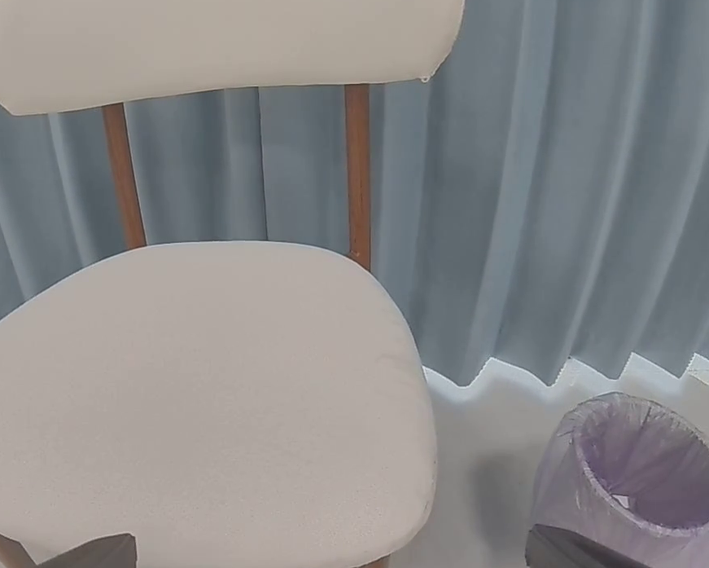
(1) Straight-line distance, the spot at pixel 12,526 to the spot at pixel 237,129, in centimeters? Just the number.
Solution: 56.1
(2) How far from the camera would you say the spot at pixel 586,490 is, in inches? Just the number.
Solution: 16.6
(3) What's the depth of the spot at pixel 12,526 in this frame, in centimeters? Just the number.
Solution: 16.4
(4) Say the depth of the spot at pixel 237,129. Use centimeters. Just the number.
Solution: 59.5
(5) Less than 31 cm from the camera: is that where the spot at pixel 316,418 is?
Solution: Yes
